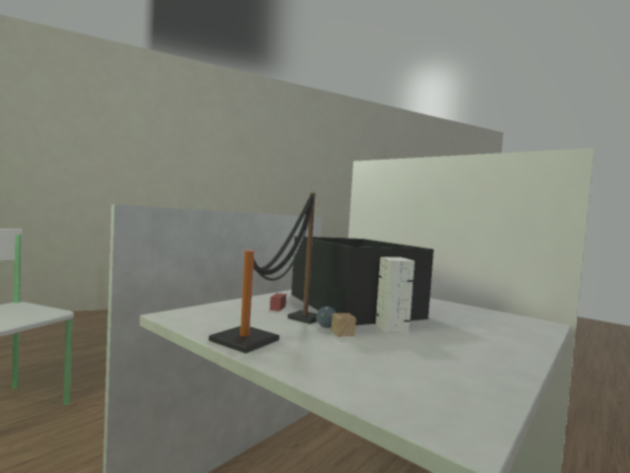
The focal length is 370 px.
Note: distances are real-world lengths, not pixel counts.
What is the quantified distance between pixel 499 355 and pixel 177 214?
102.8cm

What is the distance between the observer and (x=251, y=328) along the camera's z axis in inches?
35.06

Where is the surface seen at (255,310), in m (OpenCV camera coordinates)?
(-0.181, 0.225, 1.110)

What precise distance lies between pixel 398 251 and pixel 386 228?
1.898 ft

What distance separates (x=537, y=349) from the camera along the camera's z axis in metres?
0.916

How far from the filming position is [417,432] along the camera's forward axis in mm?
520

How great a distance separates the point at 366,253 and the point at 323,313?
0.205 meters

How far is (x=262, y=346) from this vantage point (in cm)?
80.9

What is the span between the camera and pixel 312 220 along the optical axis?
103.0 centimetres

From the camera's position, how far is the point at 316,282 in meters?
1.174

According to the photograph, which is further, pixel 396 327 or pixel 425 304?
pixel 425 304

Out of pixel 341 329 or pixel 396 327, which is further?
pixel 396 327

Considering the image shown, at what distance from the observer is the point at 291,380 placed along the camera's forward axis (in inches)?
25.85

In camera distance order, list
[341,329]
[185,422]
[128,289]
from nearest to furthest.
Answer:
[341,329] < [128,289] < [185,422]

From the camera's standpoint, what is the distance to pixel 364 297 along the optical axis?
3.369 feet

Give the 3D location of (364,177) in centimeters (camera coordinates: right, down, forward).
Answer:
(23.1, -27.2, 170.3)

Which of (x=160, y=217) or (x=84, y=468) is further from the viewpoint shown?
(x=84, y=468)

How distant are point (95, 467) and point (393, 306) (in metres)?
1.329

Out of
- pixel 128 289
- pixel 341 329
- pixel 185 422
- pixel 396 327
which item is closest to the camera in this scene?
pixel 341 329

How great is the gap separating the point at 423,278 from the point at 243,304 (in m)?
0.569

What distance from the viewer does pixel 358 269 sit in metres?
1.012

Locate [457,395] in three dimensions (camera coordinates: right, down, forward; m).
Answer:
(0.248, 0.278, 0.639)

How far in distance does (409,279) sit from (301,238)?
0.307 m
